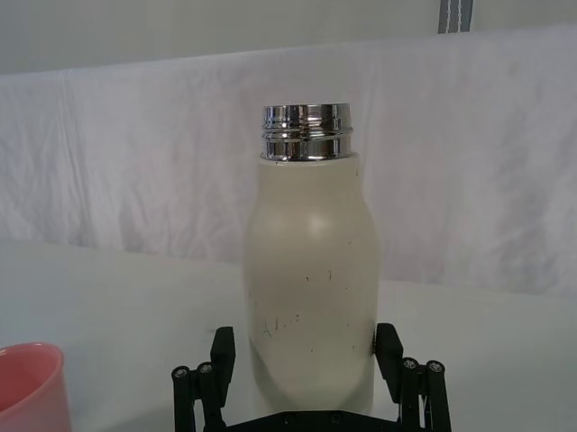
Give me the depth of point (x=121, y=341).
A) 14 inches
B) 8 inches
A
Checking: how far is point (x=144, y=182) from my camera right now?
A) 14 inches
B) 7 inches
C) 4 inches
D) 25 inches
D
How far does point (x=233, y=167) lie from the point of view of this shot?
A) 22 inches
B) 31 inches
A
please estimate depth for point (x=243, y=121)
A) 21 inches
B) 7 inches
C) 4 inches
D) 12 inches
A
